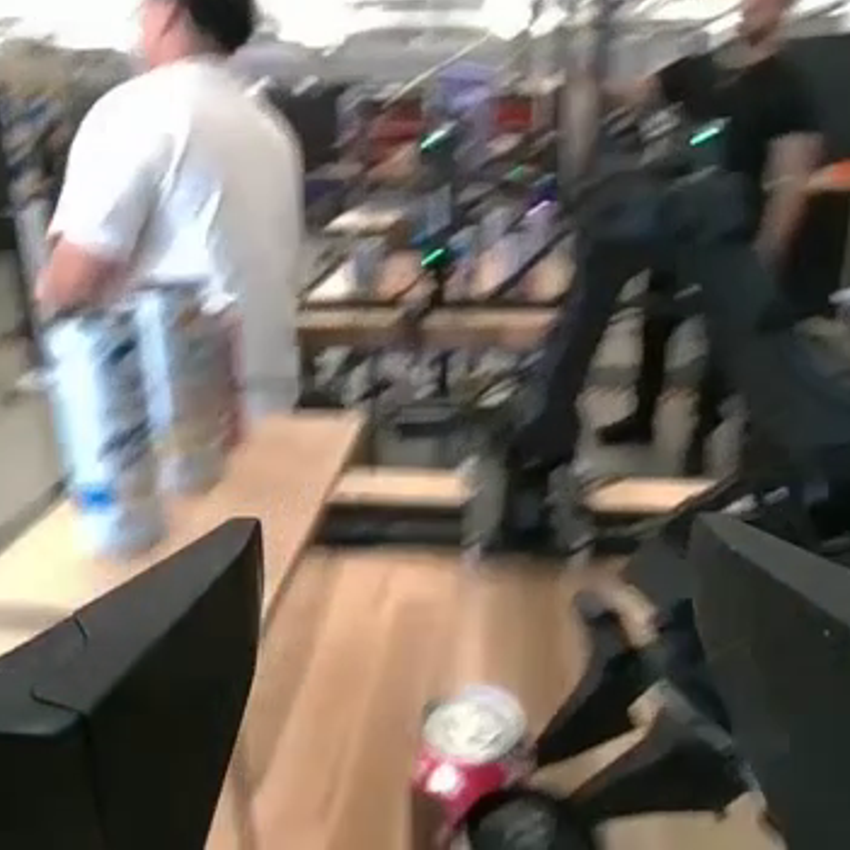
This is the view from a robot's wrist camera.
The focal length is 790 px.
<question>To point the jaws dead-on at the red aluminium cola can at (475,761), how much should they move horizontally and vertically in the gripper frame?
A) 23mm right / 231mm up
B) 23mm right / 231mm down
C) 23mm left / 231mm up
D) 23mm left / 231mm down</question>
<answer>B</answer>
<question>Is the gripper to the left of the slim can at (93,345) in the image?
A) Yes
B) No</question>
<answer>B</answer>
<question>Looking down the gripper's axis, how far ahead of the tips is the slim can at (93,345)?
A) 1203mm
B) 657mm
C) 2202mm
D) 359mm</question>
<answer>D</answer>
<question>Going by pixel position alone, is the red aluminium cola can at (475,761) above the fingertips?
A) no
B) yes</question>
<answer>A</answer>
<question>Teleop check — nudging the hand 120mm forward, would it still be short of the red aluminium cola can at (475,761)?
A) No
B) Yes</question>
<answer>B</answer>
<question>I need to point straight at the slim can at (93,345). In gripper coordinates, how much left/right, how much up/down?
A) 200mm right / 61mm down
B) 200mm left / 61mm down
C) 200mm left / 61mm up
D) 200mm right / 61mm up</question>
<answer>B</answer>
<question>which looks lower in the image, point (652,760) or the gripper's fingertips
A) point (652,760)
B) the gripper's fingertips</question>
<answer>A</answer>
